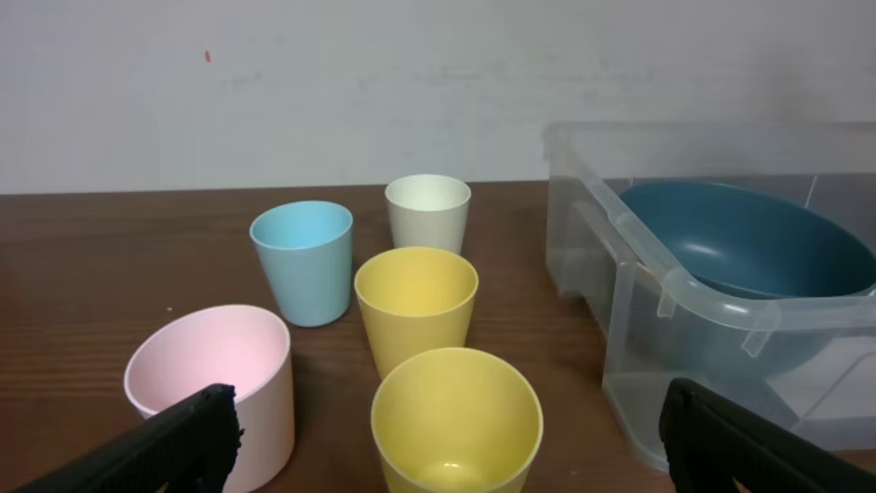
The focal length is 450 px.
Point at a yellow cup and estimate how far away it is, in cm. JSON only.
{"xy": [415, 282], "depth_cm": 31.8}
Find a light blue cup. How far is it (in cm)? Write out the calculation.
Position in the image: (303, 232)
Endpoints: (301, 201), (301, 325)
Size in pixels = 325 - 201 = 124 px
Real size ≈ 9.9 cm
Distance = focal length · real size / size in pixels = 450 · 9.9 / 124 = 35.9 cm
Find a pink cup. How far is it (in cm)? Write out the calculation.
Position in the image: (226, 343)
Endpoints: (167, 325), (293, 443)
Size in pixels = √((293 - 167)² + (443 - 325)²) = 173 px
Real size ≈ 9.7 cm
Distance = focal length · real size / size in pixels = 450 · 9.7 / 173 = 25.2 cm
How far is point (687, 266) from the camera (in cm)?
38.1
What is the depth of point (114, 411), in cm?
28.7
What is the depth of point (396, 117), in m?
0.555
